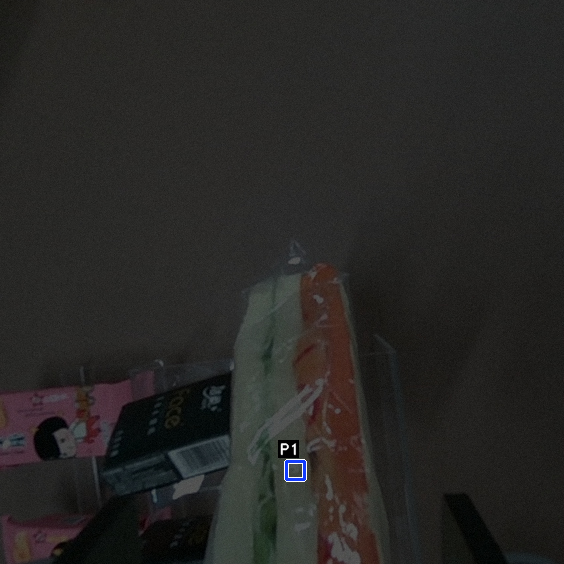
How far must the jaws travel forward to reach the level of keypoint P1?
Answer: 1.9 cm.
